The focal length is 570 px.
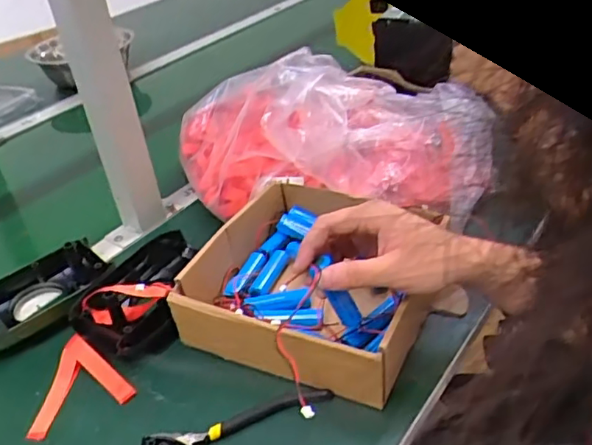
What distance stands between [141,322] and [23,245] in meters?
0.452

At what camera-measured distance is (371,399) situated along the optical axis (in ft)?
1.524

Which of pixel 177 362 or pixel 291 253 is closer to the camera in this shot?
pixel 177 362

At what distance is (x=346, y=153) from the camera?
2.138 feet

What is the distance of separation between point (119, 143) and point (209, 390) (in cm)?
31.1

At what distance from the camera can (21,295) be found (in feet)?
2.009

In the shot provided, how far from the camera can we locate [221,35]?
1.244m

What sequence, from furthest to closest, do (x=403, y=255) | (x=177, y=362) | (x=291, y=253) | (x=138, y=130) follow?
(x=138, y=130), (x=291, y=253), (x=177, y=362), (x=403, y=255)

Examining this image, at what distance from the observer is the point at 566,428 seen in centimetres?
63.6

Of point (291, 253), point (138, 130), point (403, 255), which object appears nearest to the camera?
point (403, 255)

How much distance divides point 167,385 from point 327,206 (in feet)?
0.857

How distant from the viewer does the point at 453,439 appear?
0.642m

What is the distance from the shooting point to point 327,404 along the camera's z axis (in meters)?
0.476

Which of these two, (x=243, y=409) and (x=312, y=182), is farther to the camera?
(x=312, y=182)

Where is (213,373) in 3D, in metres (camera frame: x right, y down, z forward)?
(-0.076, 0.139, 0.524)

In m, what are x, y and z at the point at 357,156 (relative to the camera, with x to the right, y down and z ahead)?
(0.070, -0.075, 0.655)

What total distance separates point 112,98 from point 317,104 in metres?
0.222

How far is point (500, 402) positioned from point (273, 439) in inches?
11.87

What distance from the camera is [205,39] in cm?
120.6

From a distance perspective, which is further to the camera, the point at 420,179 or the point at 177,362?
the point at 420,179

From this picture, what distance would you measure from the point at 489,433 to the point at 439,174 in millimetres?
296

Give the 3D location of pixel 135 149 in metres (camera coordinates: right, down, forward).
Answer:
(-0.191, -0.087, 0.679)

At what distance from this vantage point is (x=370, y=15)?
37.83 inches
